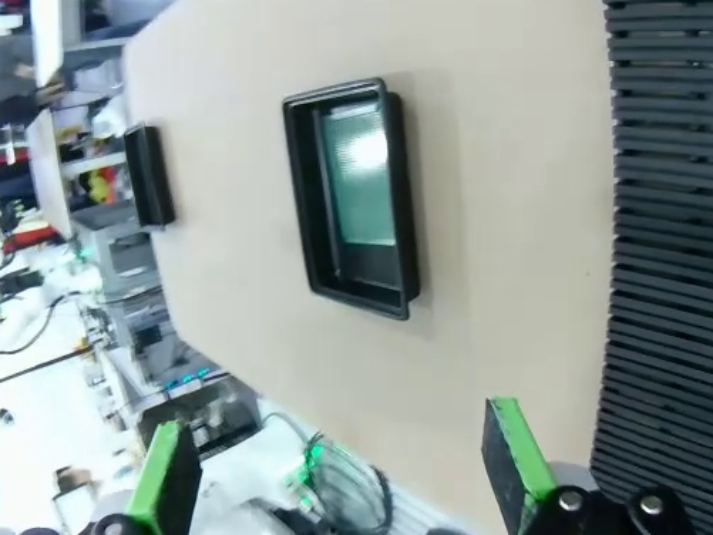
<question>What's the camera's distance to the spot at x=595, y=64? Roughly is fine.</question>
<answer>Somewhere near 10 in.</answer>
<question>Tell me how far it is between the spot at x=645, y=228 and the spot at x=184, y=296. Roughly is fine.</question>
<answer>It's about 32 in.</answer>
<question>Tell me the distance between the camera and the spot at x=565, y=345. Roughly is fine.</question>
<answer>Roughly 13 in.</answer>
<question>Using depth, how far is the spot at x=532, y=521 from the spot at x=281, y=29? Roughly is fine.</question>
<answer>About 20 in, straight-line.</answer>
